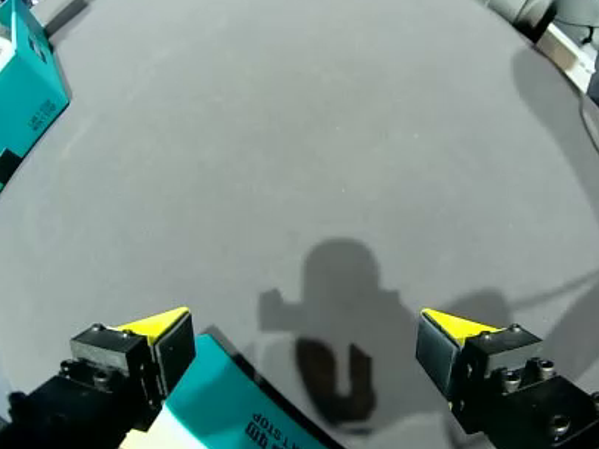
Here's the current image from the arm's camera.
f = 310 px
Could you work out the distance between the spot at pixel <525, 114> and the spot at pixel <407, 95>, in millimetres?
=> 171 millimetres
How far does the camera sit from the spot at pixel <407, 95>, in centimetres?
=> 32 centimetres
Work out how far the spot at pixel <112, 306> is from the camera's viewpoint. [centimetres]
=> 29 centimetres
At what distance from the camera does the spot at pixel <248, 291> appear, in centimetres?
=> 29 centimetres
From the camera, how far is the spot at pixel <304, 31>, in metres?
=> 0.36 metres
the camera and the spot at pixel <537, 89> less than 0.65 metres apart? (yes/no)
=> Yes
